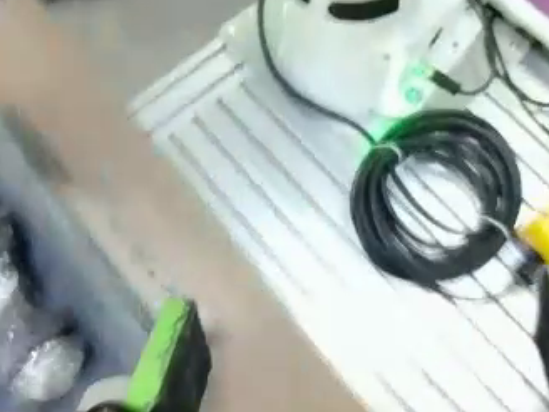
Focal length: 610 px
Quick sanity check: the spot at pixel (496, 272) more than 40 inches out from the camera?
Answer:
No.
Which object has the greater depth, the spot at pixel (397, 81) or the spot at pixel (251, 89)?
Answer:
The spot at pixel (251, 89).
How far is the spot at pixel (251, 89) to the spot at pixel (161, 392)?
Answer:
20.3 inches.
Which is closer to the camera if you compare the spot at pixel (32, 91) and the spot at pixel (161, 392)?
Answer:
The spot at pixel (161, 392).
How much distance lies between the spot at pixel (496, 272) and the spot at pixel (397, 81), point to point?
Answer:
7.6 inches.
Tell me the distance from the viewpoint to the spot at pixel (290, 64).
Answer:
22.1 inches.
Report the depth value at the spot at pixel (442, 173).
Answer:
21.6 inches.
